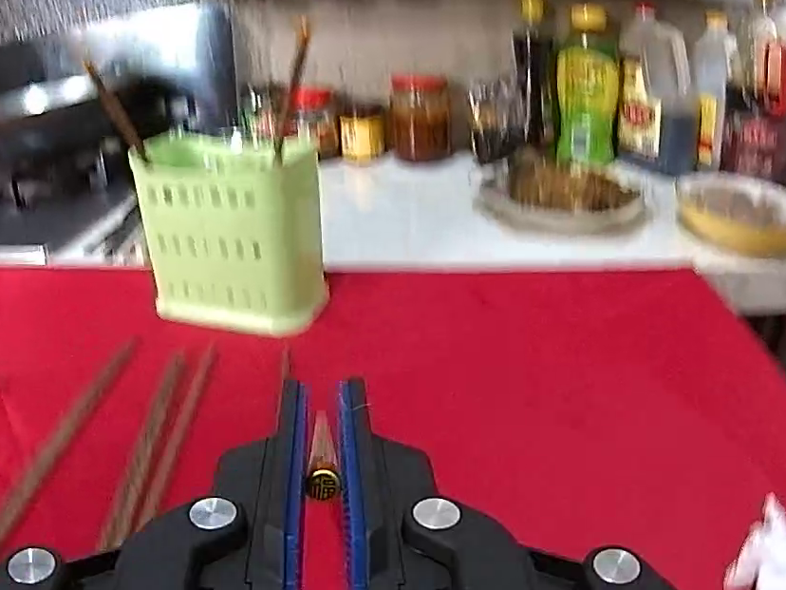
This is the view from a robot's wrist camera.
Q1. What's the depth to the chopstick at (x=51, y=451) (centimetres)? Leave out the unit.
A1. 32.6

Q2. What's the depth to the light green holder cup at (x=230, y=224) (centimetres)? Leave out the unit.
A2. 43.2

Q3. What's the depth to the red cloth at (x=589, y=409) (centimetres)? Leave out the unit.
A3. 33.4

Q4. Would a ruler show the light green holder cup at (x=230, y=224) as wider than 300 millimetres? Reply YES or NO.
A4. NO.

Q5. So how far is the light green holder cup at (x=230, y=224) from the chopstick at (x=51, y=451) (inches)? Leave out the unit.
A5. 8.2

